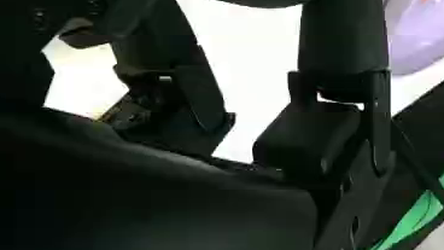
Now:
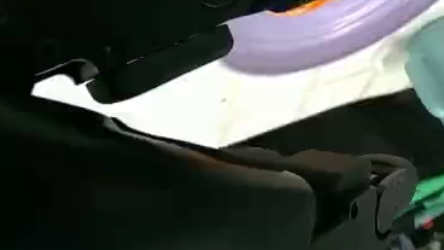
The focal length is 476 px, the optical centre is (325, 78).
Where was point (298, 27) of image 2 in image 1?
[431, 25]
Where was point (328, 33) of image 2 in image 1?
out of view
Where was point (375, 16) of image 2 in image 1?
out of view
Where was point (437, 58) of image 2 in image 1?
out of view
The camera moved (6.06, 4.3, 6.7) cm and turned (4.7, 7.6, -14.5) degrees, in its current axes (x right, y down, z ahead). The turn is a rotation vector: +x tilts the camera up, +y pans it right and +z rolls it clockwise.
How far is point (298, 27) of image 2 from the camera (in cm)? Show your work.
Same point in image 1: (431, 25)
Lens distortion: small
Without the rotation = (431, 25) rotated by (-4.7, -7.6, 14.5) degrees = (371, 84)
Shift in x = 371 - 298 = 73 px
Pixels from centre = 371 - 325 = 46 px
Depth = (focal length * move right - pixels from centre * move ahead) / shift = (476 * 6.06 - 46 * 6.7) / 73 = (2884.56 - 308.2) / 73 = 2576.36 / 73 = 35.3 cm
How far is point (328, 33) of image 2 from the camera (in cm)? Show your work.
Same point in image 1: out of view, so can't triangulate
Depth by eye ~ 37.0 cm
